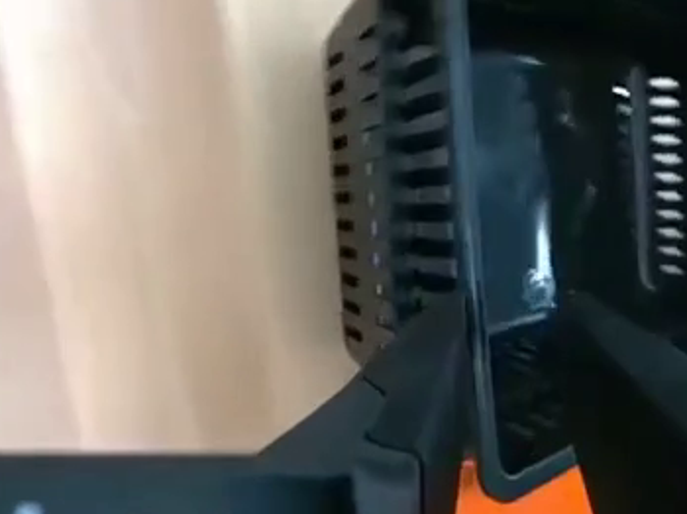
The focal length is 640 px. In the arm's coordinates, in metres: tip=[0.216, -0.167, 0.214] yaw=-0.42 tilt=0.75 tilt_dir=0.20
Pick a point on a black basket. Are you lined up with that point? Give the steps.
Black basket: at (562, 67)
Spot straight below the gripper: (166, 286)
Offset right in the image ≈ 0.167 m
Offset up in the image ≈ 0.111 m
Image right, in the arm's axes = (cos(yaw), sin(yaw)) = (cos(-0.42), sin(-0.42)) = (0.913, -0.408)
Image up, in the arm's axes = (-sin(yaw), cos(yaw)) = (0.408, 0.913)
Move = offset right × image right + offset up × image up = 0.167 × (0.913, -0.408) + 0.111 × (0.408, 0.913) = (0.198, 0.033) m
New position = tip + move = (0.216, -0.167) + (0.198, 0.033) = (0.414, -0.134) m
Distance to move = √(0.198² + 0.033²) = 0.201 m
Lined up (within 0.02 m)? 0.201 ≥ 0.02, so no
